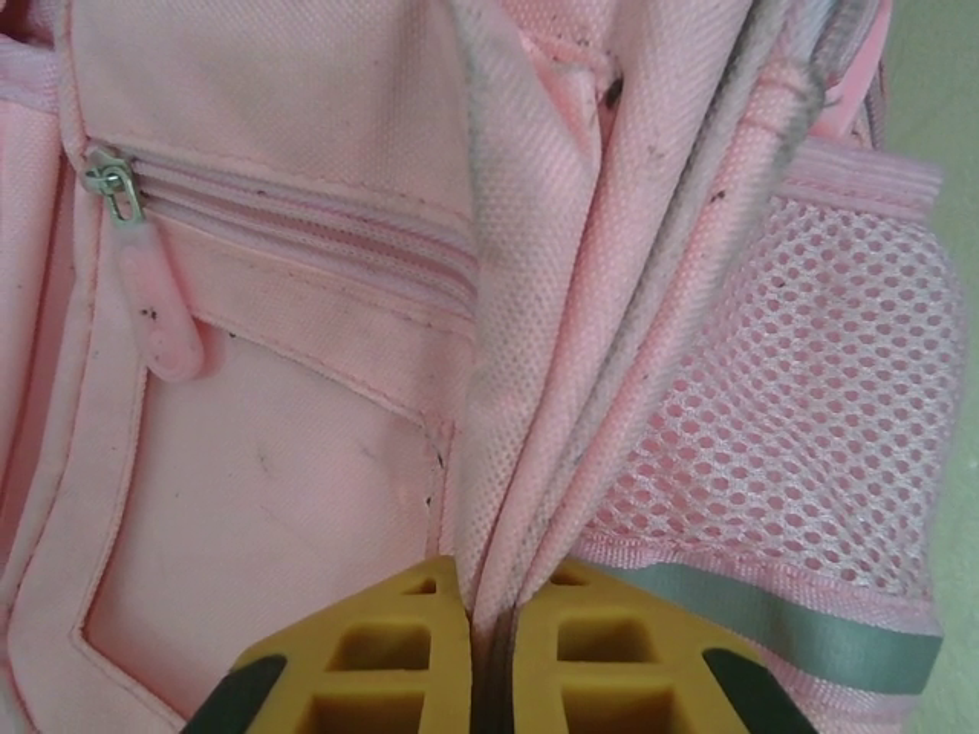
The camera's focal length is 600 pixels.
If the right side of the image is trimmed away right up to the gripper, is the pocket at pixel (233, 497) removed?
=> No.
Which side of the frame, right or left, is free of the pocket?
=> Right.
